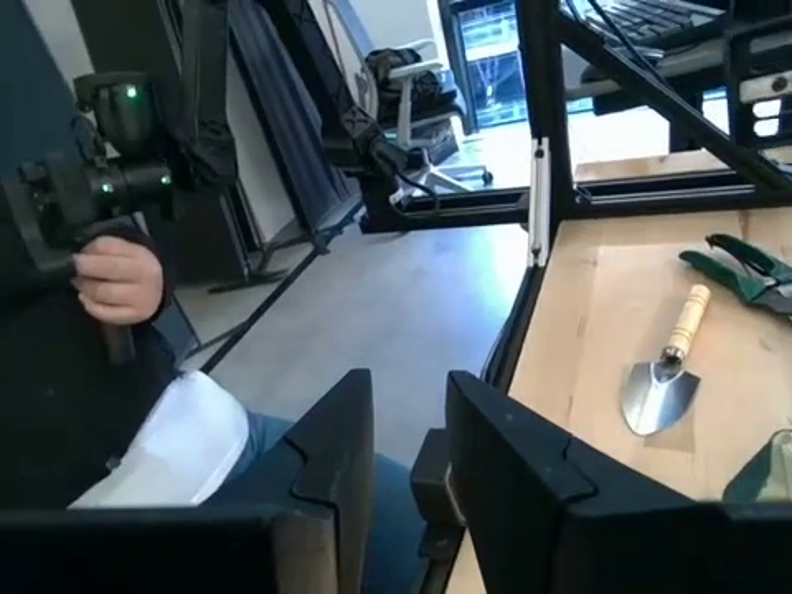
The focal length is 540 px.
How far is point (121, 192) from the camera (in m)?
0.432
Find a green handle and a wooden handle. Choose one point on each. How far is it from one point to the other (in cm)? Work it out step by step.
Green handle: pixel (746, 287), depth ≈ 45.4 cm
Wooden handle: pixel (680, 339), depth ≈ 42.5 cm
Offset across the image ≈ 8.6 cm
Depth offset = 45.4 - 42.5 = 2.9 cm
Straight-line distance = sqrt(offset across the image^2 + depth offset^2) = sqrt(8.6^2 + 2.9^2) = 9.1 cm
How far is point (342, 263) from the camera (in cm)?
281.5
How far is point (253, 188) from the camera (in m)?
3.061
